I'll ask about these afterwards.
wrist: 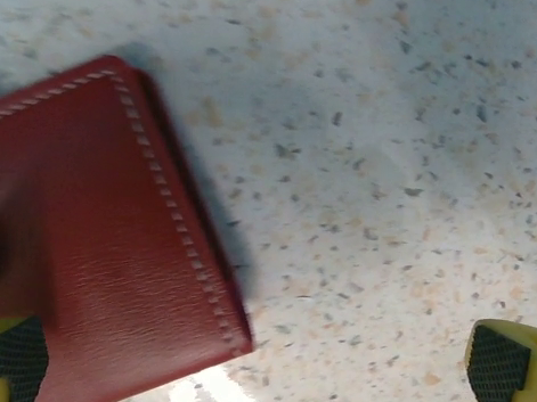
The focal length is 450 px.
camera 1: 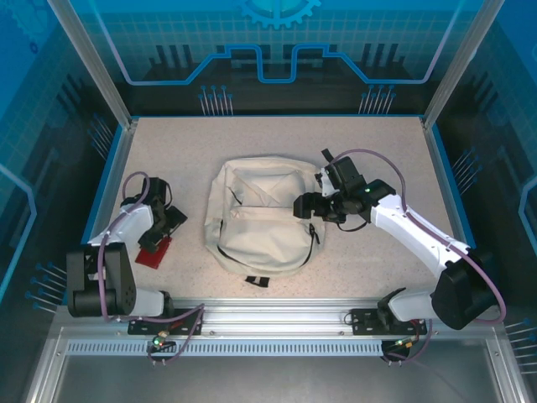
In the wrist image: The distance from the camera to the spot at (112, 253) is 9.8 centimeters.
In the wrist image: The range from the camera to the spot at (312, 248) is 11.9 centimeters.
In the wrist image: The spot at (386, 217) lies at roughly 11.9 centimeters from the camera.
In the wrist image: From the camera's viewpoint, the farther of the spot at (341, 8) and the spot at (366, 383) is the spot at (366, 383).
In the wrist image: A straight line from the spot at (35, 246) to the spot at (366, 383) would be 9.9 centimeters long.
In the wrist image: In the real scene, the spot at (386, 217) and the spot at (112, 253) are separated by 6.9 centimeters, point to point.
